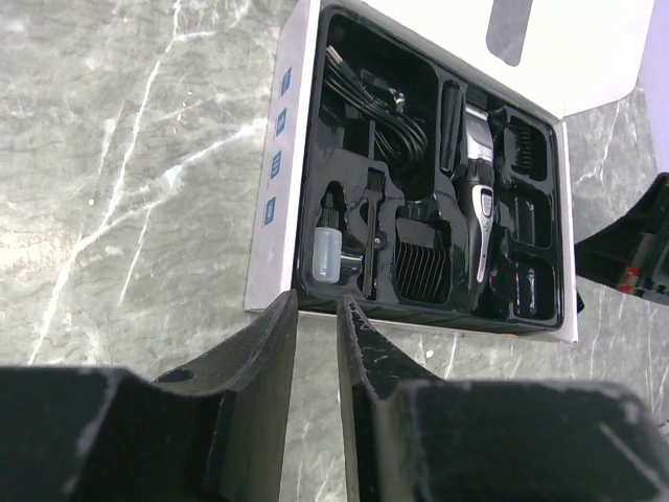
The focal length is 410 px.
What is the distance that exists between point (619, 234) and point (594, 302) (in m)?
0.159

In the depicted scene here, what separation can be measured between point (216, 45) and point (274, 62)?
4.2 centimetres

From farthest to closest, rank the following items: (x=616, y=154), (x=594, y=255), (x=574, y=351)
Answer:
(x=616, y=154) → (x=574, y=351) → (x=594, y=255)

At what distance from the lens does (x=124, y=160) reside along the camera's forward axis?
0.237 meters

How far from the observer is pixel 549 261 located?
1.144 ft

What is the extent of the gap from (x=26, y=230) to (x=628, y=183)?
0.683 metres

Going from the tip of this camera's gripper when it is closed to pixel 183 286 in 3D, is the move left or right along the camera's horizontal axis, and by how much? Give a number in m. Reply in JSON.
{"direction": "left", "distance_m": 0.084}

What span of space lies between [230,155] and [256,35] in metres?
0.097

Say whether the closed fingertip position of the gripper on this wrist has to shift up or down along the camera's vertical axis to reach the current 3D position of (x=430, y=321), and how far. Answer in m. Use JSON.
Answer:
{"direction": "down", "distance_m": 0.027}

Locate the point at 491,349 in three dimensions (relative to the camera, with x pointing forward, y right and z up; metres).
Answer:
(0.374, 0.146, -0.088)

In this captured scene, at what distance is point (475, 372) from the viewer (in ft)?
1.177

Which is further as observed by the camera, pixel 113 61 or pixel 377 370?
pixel 113 61

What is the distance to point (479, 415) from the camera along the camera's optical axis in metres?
0.032

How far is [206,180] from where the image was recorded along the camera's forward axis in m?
0.261

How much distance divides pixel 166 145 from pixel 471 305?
0.781ft

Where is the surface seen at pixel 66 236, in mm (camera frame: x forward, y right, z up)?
(217, -143, 9)

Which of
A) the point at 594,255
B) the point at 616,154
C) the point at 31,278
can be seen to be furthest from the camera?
the point at 616,154

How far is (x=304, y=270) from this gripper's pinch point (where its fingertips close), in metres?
0.076

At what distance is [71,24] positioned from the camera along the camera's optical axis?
0.233 meters

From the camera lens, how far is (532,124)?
0.366 metres

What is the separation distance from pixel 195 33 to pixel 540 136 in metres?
0.301

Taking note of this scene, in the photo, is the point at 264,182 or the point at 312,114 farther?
the point at 264,182

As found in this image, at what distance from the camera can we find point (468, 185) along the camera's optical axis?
0.321 meters

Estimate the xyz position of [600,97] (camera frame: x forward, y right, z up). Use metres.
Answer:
(0.355, 0.235, 0.137)

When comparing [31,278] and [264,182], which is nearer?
[31,278]

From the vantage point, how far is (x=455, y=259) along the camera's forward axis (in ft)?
0.957

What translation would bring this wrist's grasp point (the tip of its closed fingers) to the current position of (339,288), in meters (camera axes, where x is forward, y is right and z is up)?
(0.089, 0.009, -0.002)
